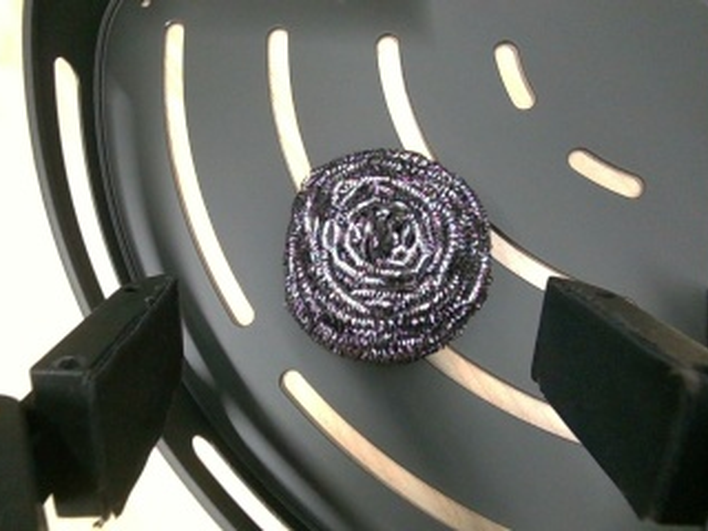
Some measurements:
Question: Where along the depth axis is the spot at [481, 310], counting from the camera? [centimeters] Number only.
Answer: 15.9

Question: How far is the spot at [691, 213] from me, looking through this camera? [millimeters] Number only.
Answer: 161

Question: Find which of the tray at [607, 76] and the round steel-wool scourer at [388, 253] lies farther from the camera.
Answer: tray

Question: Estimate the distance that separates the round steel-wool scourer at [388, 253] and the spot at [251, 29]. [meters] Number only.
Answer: 0.109

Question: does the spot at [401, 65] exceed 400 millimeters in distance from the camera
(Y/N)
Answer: N

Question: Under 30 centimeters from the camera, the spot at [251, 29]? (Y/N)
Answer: Y

